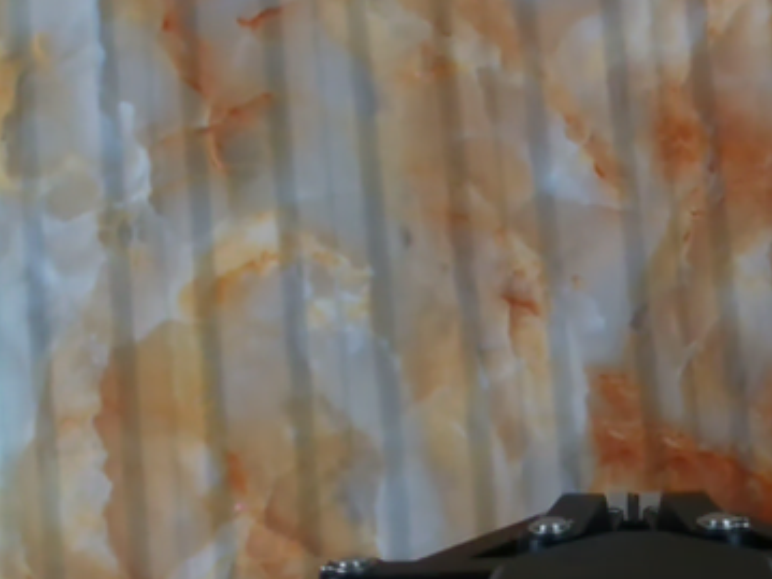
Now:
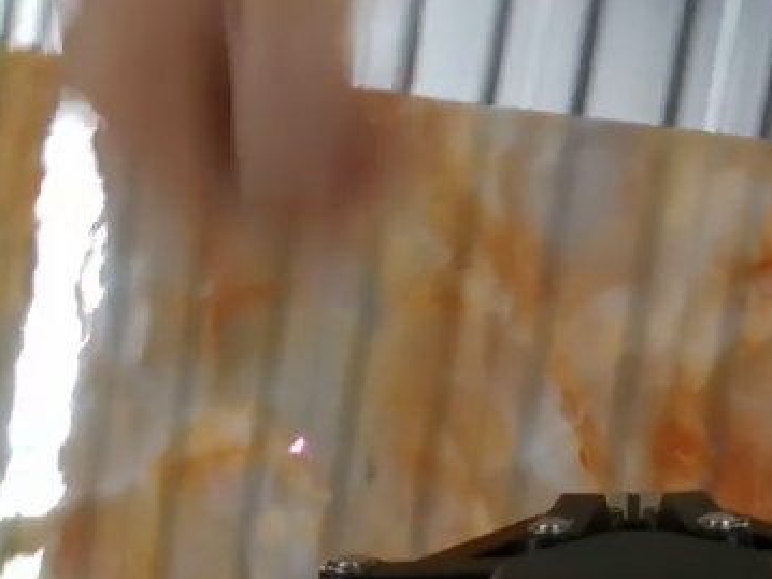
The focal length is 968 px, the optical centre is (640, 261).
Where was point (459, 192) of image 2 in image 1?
out of view
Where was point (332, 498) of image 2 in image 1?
[372, 278]
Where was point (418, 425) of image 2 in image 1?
[438, 186]
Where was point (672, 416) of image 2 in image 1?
[666, 110]
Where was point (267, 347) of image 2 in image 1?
[274, 158]
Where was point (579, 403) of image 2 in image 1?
[582, 123]
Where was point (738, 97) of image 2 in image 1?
out of view
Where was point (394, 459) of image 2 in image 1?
[424, 224]
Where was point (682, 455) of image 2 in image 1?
[684, 140]
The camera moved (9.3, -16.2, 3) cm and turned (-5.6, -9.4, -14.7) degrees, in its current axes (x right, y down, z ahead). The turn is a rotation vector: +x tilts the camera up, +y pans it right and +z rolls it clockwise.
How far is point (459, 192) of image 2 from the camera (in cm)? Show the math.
Same point in image 1: out of view, so can't triangulate
Estimated depth ~ 41.4 cm
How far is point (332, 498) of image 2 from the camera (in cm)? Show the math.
Same point in image 1: (372, 278)
Lens distortion: small
With the camera's turn undone = (372, 278) rotated by (5.6, 9.4, 14.7) degrees = (551, 138)
Shift in y = 138 - 498 = -360 px
Pixels from centre = 138 - 261 = -123 px
Depth = (focal length * move down - pixels from centre * move ahead) / shift = (968 * (-16.2) - (-123) * 3) / (-360) = (-15681.6 - (-369)) / (-360) = -15312.6 / (-360) = 42.5 cm
